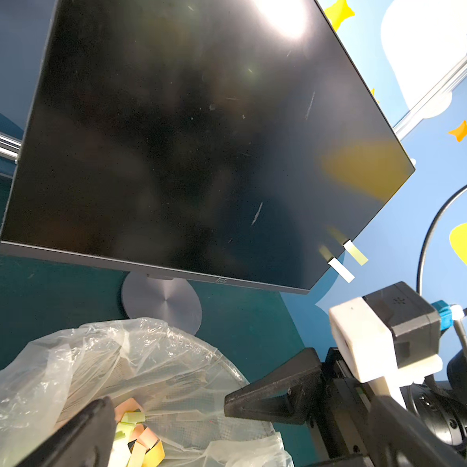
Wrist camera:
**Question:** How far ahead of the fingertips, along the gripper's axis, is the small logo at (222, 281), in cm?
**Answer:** Approx. 34.6 centimeters.

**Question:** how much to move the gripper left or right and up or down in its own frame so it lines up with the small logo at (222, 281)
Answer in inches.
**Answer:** The gripper should go 1.5 inches left and 7.0 inches down.

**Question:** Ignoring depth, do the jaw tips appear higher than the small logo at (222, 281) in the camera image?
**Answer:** No.

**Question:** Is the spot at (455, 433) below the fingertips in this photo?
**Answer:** Yes.

